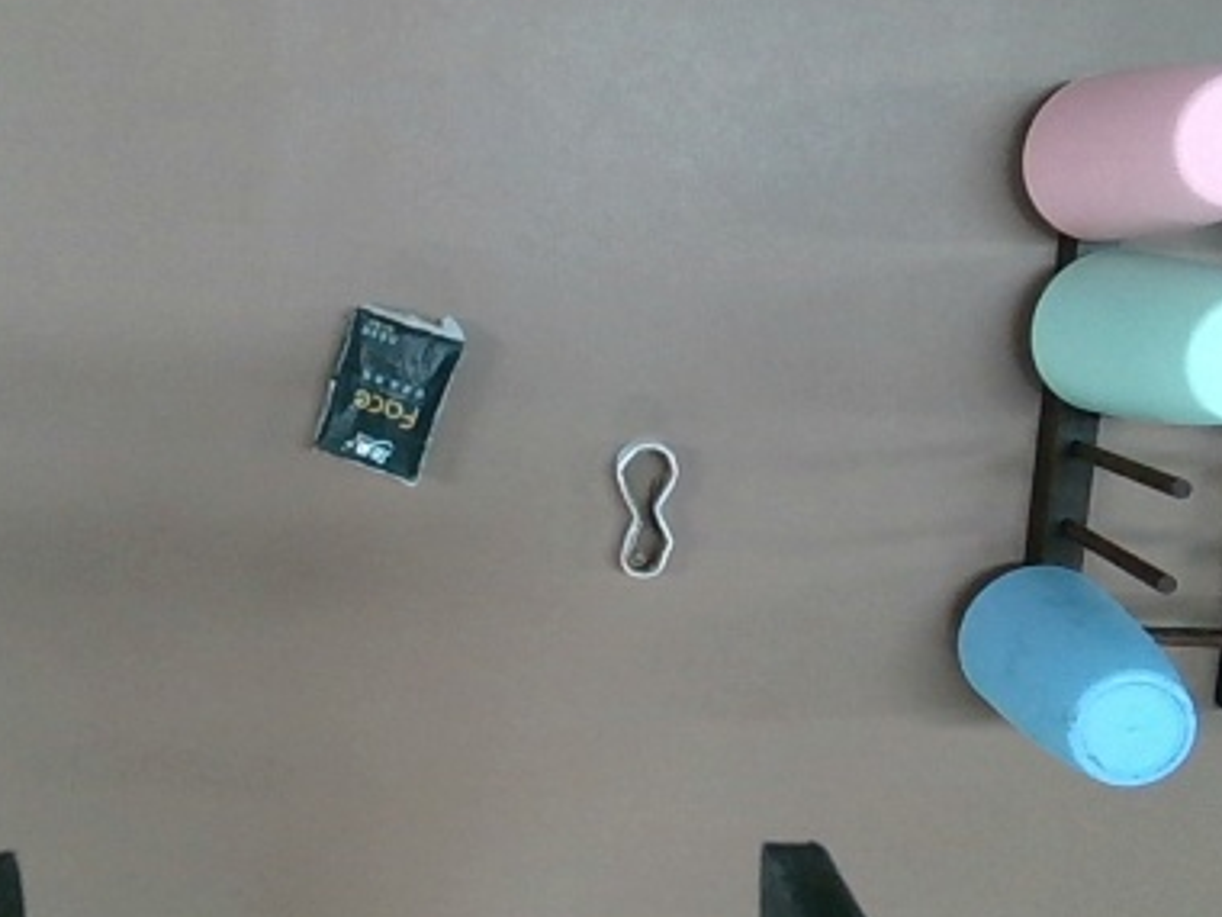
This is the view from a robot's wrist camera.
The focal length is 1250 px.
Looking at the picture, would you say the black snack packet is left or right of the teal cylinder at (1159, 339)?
Left.
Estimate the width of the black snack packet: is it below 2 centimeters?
No.
